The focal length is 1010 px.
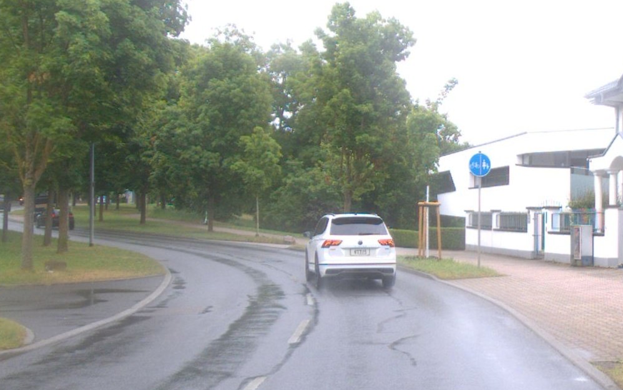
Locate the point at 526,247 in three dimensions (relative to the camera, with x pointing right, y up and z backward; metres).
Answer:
(7.81, -1.81, -36.07)

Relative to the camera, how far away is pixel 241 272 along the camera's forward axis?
28.2 m

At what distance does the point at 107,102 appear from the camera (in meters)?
26.5

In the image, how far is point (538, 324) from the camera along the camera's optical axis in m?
14.2

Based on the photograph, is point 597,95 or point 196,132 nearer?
point 597,95

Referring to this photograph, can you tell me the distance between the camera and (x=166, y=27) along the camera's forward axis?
27.3m

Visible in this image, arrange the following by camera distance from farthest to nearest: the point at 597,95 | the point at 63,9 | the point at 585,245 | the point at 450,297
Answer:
1. the point at 597,95
2. the point at 585,245
3. the point at 63,9
4. the point at 450,297

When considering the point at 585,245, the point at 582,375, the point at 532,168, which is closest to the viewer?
the point at 582,375

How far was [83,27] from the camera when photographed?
24.2 metres

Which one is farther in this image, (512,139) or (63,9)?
(512,139)

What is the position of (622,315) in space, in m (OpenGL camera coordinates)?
(4.57, -1.70, -14.42)

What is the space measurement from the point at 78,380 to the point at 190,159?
49787 millimetres

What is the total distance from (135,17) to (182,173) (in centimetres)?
3669

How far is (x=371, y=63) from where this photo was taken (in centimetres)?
4034

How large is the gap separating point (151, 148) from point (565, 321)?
5570cm

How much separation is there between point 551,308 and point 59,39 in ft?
53.6

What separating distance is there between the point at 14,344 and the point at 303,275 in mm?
14323

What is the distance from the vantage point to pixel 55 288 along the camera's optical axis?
23.1 meters

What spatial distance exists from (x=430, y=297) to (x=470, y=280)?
3965 mm

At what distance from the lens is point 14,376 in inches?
417

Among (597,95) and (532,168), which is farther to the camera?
(532,168)

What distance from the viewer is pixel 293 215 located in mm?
78401

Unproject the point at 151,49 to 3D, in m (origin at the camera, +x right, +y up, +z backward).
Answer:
(-3.90, 3.40, -25.66)
